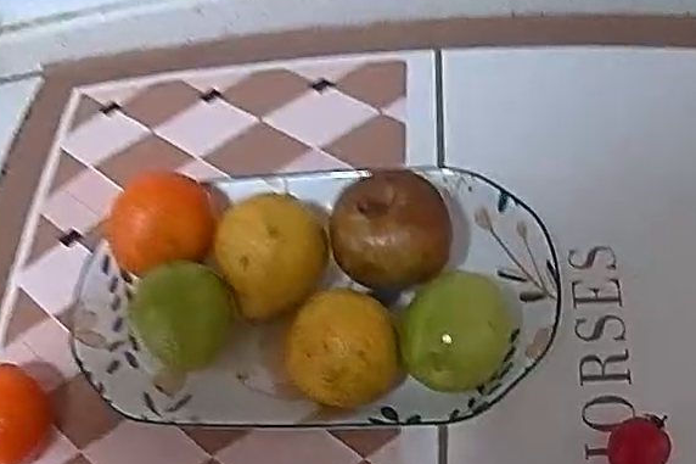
camera-to-patterned oval plate near (x=501, y=240) distance	17 in
the brown fruit near (x=387, y=224) camera distance	15 in
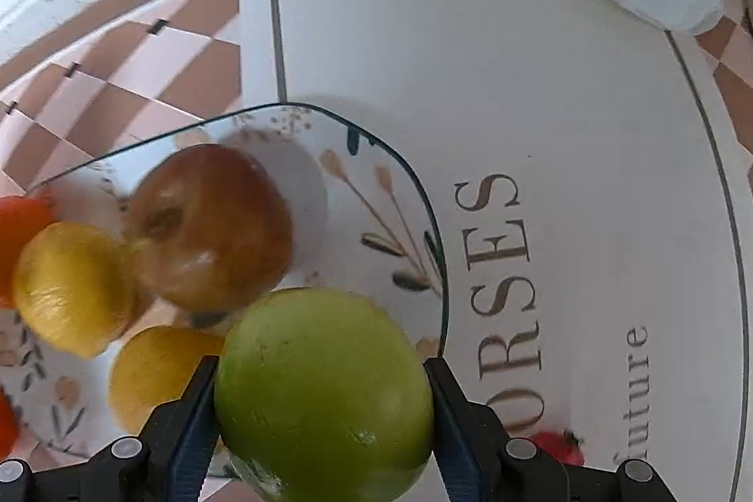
camera-to-brown apple near (x=209, y=220) distance	5 in
the red cherry tomato near (x=562, y=445) camera distance	5 in
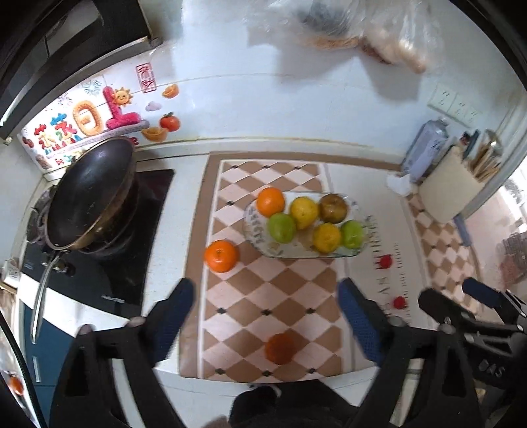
camera-to-plate near (x=255, y=223) distance	17 in
the green fruit near (x=280, y=225) camera distance	15 in
